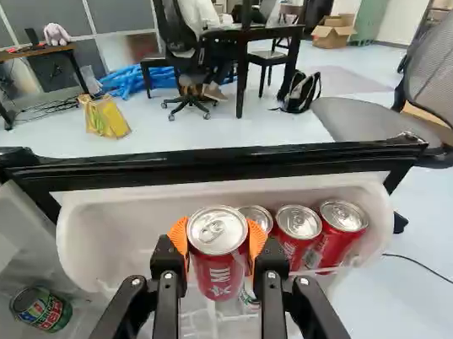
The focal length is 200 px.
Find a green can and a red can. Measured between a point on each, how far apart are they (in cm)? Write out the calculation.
Green can: pixel (40, 310), depth ≈ 37.6 cm
Red can: pixel (217, 271), depth ≈ 18.1 cm
Difference across the image ≈ 37.4 cm
Depth difference = 37.6 - 18.1 = 19.5 cm
Distance = √(difference across the image² + depth difference²) = √(37.4² + 19.5²) = 42.2 cm
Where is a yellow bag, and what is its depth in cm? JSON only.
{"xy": [105, 117], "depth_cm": 178.9}
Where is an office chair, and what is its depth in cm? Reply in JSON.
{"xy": [439, 86], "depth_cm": 81.3}
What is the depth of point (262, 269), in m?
0.132
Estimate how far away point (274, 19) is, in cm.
219.4
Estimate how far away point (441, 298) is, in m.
0.850
